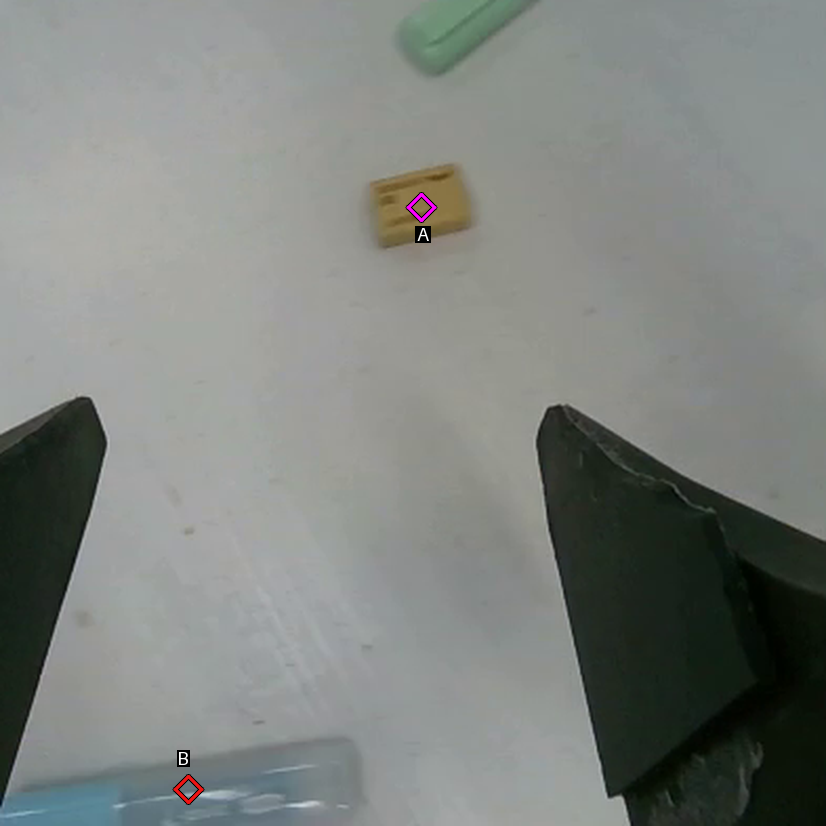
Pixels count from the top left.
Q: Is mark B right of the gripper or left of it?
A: Left.
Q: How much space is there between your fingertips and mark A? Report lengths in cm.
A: 15.3 centimeters.
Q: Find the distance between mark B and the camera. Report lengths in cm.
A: 26.3 centimeters.
